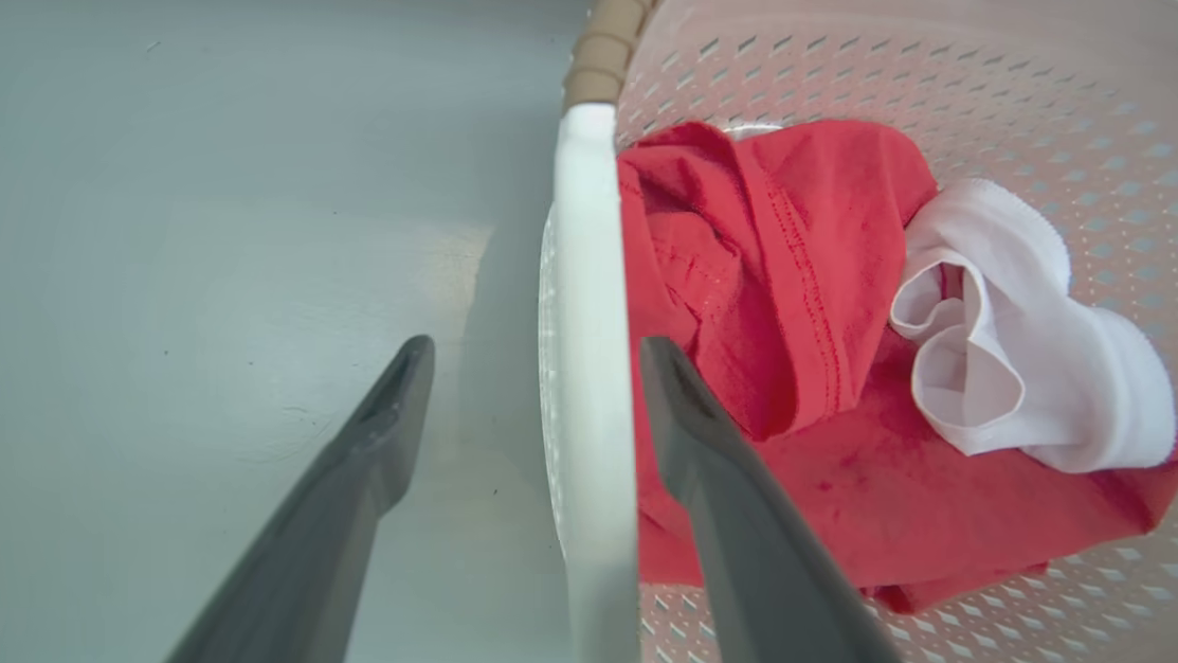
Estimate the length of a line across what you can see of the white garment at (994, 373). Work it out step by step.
Physical size ≈ 6.3 cm
Opposite edges: (933, 426), (1078, 304)
Apparent size = √((1078 - 933)² + (426 - 304)²) = 189 px
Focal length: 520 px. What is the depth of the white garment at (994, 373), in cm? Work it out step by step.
Distance = focal length · physical size / apparent size = 520 · 6.3 / 189 = 17.3 cm
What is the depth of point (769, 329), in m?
0.171
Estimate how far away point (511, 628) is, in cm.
23.1
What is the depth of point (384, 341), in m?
0.224
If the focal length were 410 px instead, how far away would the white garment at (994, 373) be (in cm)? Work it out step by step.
Distance = focal length · physical size / apparent size = 410 · 6.3 / 189 = 13.7 cm
